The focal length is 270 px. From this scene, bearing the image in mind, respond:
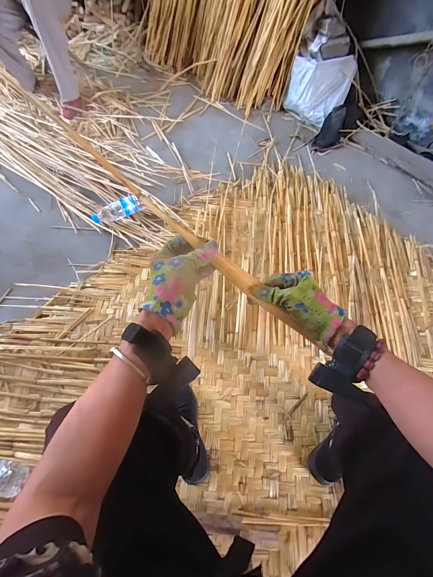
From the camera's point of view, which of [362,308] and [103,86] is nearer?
[362,308]

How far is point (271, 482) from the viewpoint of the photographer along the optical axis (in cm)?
65.9

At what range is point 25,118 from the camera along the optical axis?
125.2 centimetres

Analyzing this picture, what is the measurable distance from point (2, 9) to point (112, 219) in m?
1.103

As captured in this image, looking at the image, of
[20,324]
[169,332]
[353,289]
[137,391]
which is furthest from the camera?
[353,289]

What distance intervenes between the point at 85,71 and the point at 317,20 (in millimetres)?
1253

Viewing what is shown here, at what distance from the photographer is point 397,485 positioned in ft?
1.014

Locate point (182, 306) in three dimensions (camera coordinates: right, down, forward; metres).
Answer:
(-0.043, 0.023, 0.341)

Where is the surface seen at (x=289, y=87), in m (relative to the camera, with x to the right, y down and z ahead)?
(0.368, -1.018, 1.359)

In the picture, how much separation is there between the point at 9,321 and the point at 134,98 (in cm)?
128.5

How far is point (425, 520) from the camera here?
11.51 inches

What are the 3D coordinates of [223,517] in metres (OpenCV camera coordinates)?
(0.017, 0.524, 0.614)

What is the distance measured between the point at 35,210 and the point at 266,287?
110.7 cm

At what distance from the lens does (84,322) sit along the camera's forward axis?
828 millimetres

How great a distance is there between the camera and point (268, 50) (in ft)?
4.052

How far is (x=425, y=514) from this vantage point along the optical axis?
0.294m

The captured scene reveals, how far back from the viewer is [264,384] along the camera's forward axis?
0.774m

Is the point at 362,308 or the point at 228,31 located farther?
the point at 228,31

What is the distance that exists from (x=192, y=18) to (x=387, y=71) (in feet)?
3.397

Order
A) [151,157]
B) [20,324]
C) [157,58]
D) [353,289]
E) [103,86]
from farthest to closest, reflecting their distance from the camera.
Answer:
[157,58], [103,86], [151,157], [353,289], [20,324]

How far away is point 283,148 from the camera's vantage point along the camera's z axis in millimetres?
1299

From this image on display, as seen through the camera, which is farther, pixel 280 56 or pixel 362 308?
pixel 280 56

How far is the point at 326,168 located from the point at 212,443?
123.8cm
